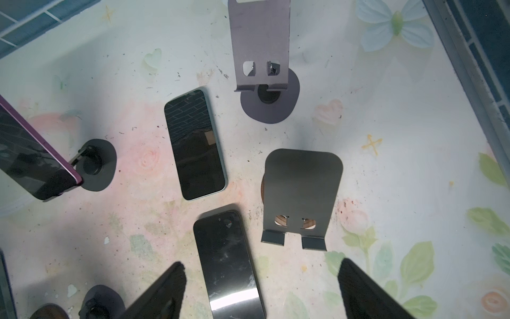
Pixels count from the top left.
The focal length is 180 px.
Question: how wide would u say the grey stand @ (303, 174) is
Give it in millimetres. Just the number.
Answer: 68

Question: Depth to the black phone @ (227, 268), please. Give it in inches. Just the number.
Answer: 9.6

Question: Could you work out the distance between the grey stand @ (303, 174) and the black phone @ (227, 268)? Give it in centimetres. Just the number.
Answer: 16.7

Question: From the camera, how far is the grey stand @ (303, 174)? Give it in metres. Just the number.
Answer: 0.163

